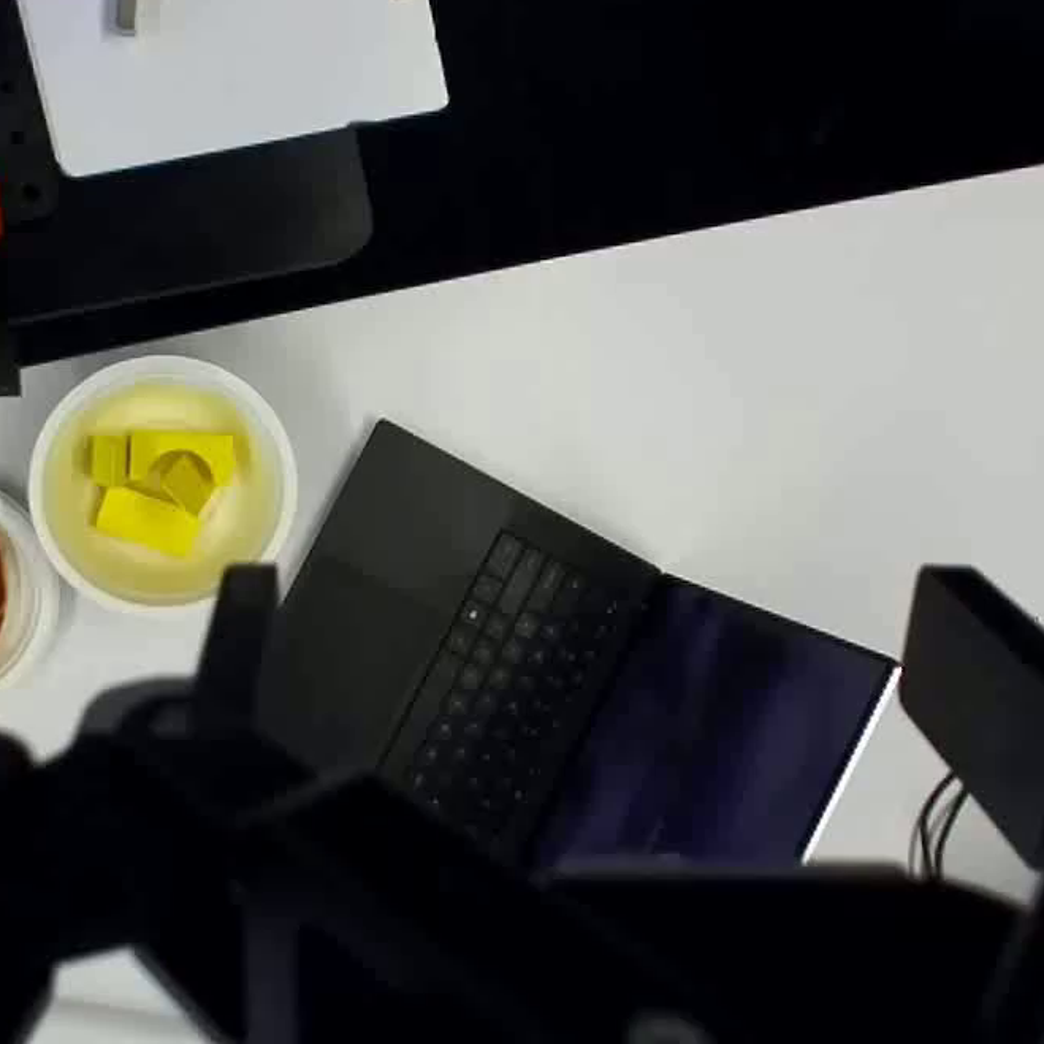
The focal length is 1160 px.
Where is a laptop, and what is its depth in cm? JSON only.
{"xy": [605, 713], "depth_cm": 81.0}
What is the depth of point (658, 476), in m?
0.82
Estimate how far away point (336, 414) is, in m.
0.76
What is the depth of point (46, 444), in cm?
68.8
